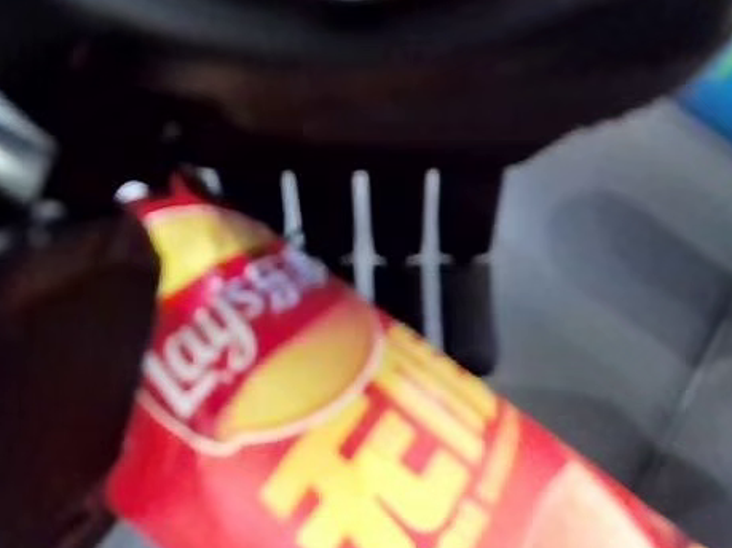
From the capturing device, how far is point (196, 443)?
84 millimetres

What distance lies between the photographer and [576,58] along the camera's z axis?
0.052 meters

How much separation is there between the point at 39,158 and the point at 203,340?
3.8cm

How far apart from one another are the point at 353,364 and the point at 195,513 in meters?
0.037

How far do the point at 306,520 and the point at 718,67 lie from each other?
0.170 m

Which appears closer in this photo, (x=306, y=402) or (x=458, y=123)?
(x=458, y=123)

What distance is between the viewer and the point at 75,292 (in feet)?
0.217

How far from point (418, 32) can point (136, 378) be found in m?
0.070

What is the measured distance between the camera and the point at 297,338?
9.2 centimetres

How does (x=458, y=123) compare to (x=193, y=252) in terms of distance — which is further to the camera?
(x=193, y=252)

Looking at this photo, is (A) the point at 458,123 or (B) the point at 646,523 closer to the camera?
(A) the point at 458,123

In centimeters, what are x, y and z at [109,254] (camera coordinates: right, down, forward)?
(-3.6, -0.3, 6.9)

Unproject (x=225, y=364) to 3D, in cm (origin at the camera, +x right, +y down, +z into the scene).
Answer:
(-2.5, 1.6, 8.8)

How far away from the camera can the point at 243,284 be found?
0.090 m

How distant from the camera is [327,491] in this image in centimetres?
8.4

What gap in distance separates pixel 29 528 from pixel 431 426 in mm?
66

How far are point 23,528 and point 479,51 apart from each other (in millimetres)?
92

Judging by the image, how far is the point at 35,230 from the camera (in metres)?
0.063

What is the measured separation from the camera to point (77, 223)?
6.6 cm

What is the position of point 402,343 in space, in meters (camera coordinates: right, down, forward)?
(0.007, 0.014, 0.097)

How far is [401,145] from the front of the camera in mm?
67
